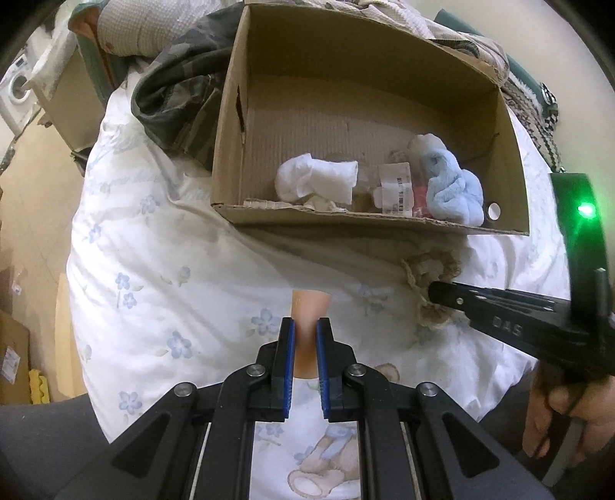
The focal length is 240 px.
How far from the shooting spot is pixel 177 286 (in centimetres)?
16.8

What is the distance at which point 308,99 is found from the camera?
0.691ft

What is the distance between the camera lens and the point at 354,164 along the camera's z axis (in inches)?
6.28

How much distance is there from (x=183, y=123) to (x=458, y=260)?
31.6 cm

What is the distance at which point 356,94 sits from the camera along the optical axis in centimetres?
21.9

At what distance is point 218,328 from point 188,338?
0.085 feet

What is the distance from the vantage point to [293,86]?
207 mm

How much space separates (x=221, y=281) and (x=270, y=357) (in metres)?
0.103

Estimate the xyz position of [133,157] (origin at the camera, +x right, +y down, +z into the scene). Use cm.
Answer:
(-19.1, -11.6, 19.3)

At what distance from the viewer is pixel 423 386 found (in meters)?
0.066

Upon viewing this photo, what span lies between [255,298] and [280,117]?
176 mm

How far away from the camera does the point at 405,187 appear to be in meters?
0.197

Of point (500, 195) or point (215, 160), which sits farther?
point (500, 195)

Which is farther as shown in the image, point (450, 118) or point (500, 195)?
point (450, 118)

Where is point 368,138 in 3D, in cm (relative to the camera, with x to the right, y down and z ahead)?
(6.8, -13.1, 22.2)

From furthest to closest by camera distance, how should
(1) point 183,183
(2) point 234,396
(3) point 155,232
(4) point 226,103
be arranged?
(1) point 183,183 → (3) point 155,232 → (4) point 226,103 → (2) point 234,396

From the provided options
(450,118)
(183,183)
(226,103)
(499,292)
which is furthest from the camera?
(450,118)

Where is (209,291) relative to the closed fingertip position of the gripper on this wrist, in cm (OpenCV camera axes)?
(-7.4, -1.2, 4.2)

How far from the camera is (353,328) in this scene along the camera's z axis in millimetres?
186

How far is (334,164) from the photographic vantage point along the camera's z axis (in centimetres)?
15.9

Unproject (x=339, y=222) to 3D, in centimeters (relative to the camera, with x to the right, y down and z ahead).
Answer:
(2.5, -2.8, 16.7)

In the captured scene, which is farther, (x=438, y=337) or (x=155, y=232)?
(x=438, y=337)

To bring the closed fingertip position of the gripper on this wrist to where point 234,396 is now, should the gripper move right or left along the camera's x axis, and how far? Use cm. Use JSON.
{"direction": "left", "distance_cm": 2.2}

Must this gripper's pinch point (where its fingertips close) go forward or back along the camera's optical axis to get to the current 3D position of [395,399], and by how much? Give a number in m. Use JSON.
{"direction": "back", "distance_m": 0.063}

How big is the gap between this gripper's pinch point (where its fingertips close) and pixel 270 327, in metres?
0.053

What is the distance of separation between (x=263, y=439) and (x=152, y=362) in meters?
0.105

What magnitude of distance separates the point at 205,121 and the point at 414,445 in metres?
0.261
